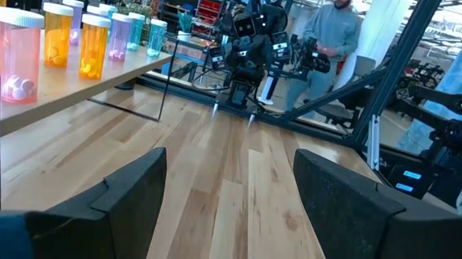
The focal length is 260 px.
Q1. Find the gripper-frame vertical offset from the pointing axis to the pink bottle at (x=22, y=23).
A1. Up by 5.4 cm.

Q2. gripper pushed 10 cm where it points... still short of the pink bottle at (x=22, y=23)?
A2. No.

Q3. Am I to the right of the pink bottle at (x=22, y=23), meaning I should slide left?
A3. Yes.

